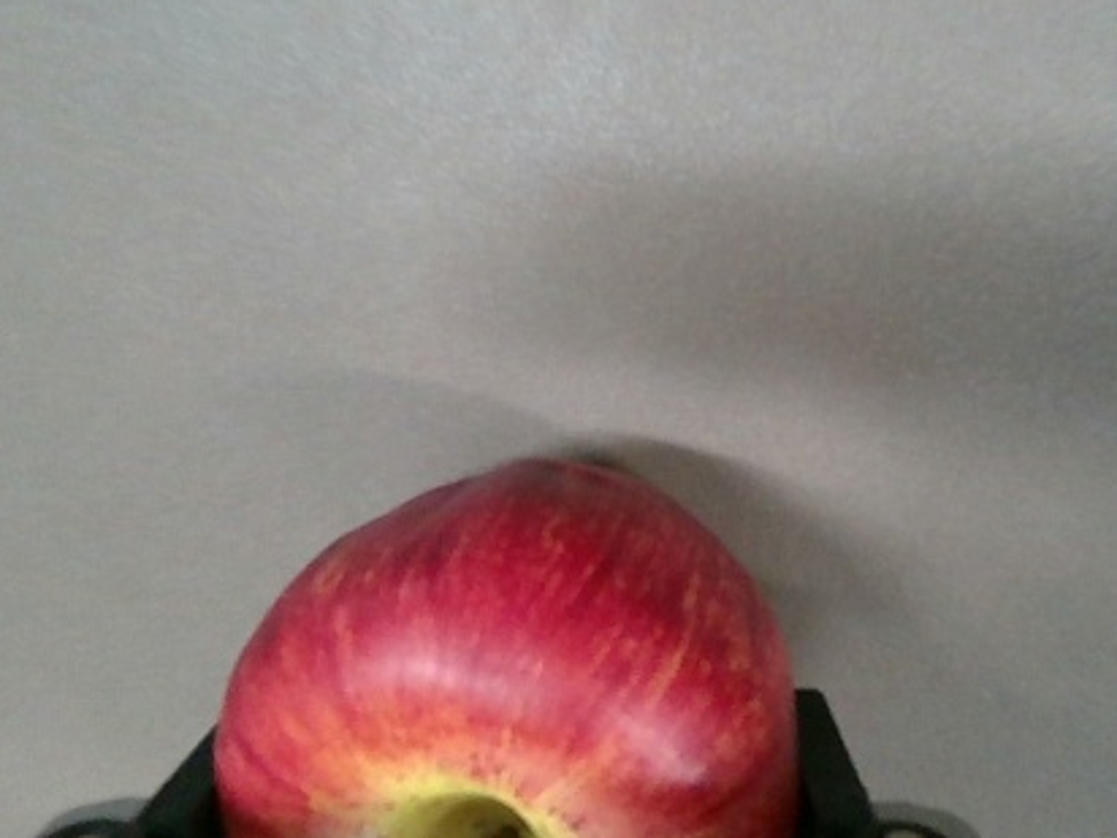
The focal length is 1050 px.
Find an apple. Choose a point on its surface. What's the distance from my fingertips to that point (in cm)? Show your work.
Where the fingertips would meet: at (531, 767), depth ≈ 16.4 cm
Apple: at (508, 776), depth ≈ 10.7 cm
Forward = object depth - fingertip depth = 10.7 - 16.4 = -5.7 cm
Right of the fingertips ≈ 0.1 cm
Down from the fingertips ≈ -2.1 cm
Distance = √(forward² + right² + down²) = √((-5.7)² + 0.1² + (-2.1)²) = 6.1 cm
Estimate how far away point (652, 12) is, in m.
0.154
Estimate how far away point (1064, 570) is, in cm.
15.7
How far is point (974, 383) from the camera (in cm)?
15.5
